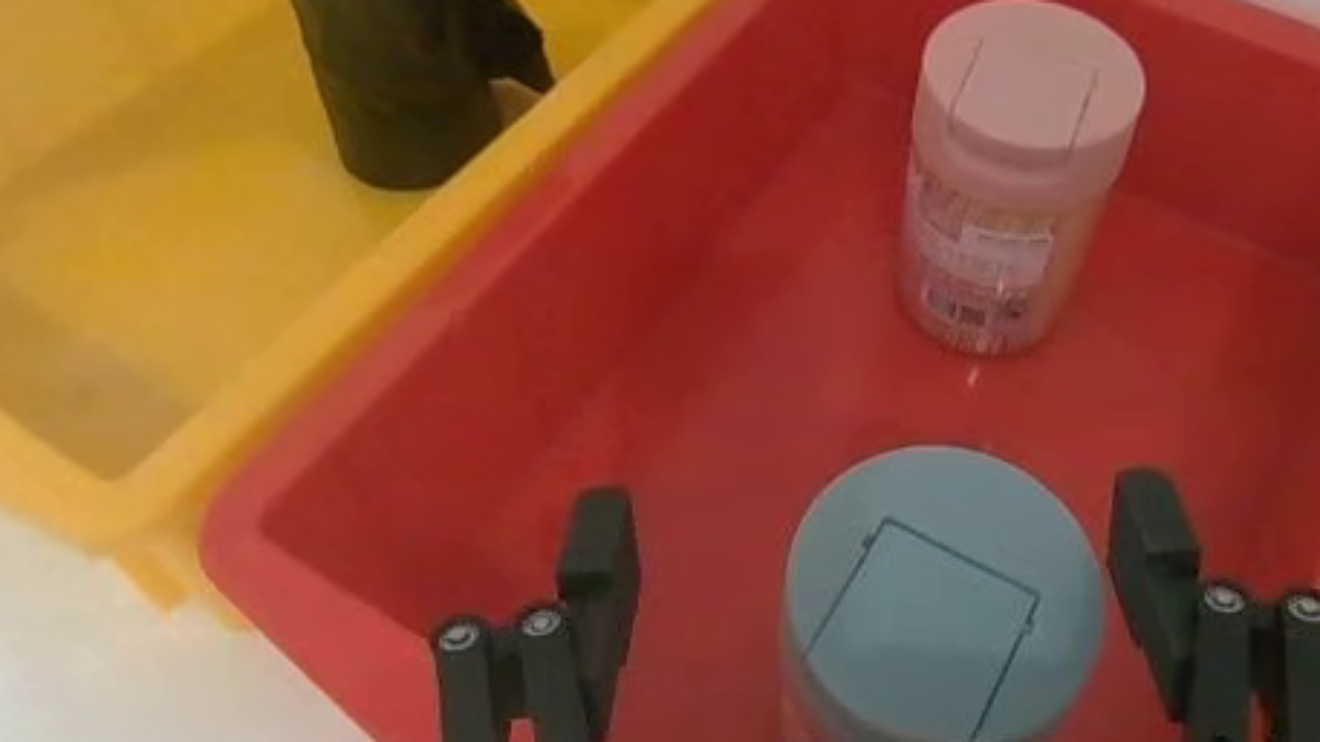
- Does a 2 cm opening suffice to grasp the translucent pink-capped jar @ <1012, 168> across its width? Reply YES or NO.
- NO.
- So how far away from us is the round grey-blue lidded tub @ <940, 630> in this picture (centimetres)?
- 16.9 cm.
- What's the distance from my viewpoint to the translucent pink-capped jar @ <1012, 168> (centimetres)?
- 24.4 cm.
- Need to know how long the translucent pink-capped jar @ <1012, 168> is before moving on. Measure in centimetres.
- 9.0 cm.
